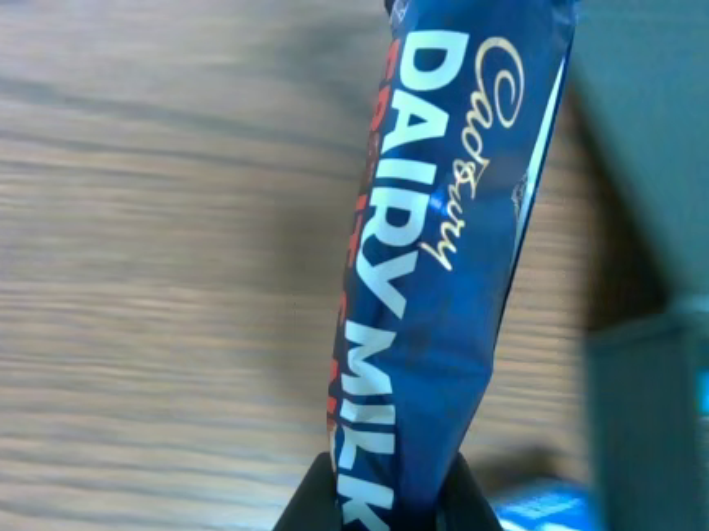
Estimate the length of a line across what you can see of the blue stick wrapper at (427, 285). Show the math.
True size ≈ 2.4 cm
Endpoints: (347, 270), (504, 301)
Size in pixels = √((504 − 347)² + (301 − 270)²) = 160 px
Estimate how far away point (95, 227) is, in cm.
22.3
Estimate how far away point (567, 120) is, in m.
0.252
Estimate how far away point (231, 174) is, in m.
0.233
